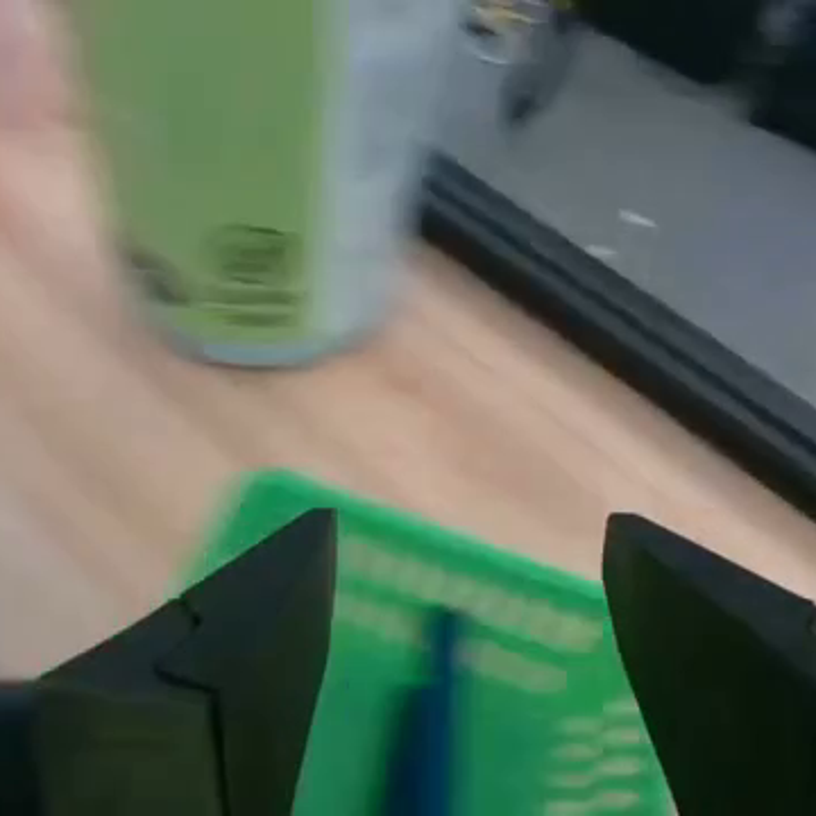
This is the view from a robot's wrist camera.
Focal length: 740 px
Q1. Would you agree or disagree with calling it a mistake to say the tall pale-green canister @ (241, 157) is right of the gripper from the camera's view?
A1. agree

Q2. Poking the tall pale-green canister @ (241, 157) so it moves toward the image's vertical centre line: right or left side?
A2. left

